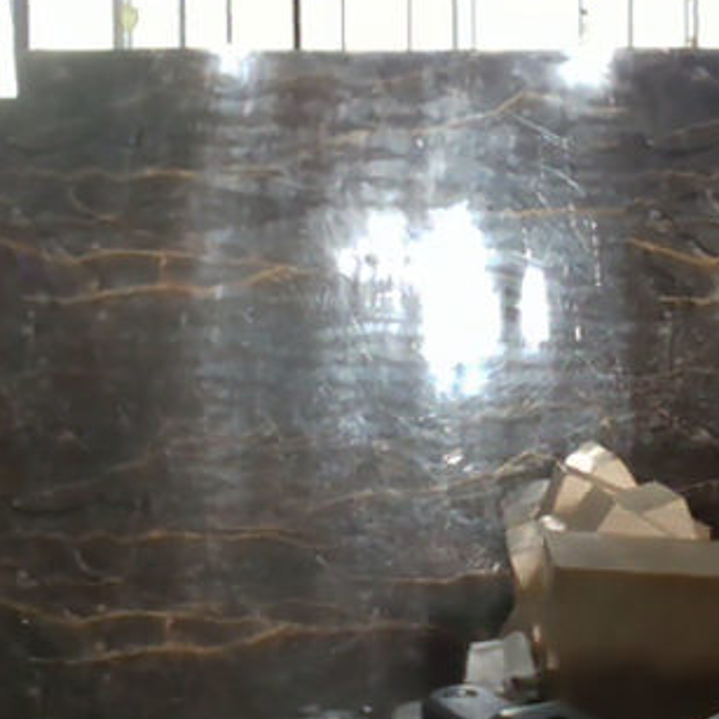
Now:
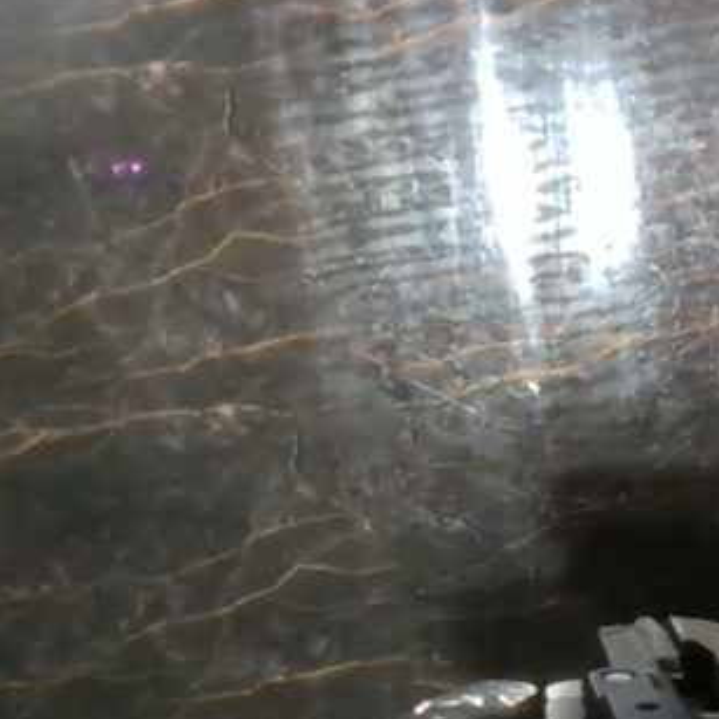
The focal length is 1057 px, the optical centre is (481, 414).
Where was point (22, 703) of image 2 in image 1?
out of view
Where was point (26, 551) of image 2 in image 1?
out of view
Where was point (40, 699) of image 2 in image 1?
out of view
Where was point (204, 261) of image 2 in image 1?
out of view
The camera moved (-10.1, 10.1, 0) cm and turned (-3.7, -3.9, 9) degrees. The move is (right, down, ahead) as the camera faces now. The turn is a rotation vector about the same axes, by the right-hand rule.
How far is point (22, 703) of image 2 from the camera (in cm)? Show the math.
Same point in image 1: out of view, so can't triangulate
Depth by eye ≈ 47.8 cm
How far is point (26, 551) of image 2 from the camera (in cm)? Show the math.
Same point in image 1: out of view, so can't triangulate
Depth by eye ≈ 47.1 cm
